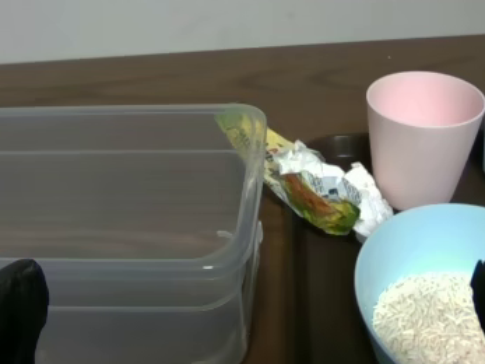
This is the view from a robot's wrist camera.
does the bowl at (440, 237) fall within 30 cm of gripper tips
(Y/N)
Y

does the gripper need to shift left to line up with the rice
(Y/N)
N

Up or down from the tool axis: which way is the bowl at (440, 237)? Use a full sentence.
For pointing at the bowl at (440, 237), the required vertical shift in the end effector's frame is down.

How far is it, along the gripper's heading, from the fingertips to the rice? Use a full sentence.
Ignoring sideways offset, the rice is ahead of the fingertips along the tool axis by 9.5 cm.

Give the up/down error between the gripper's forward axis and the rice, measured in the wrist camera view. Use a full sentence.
The TCP, moving up or down in the tool frame to center on the rice, needs to go 13.0 cm down.

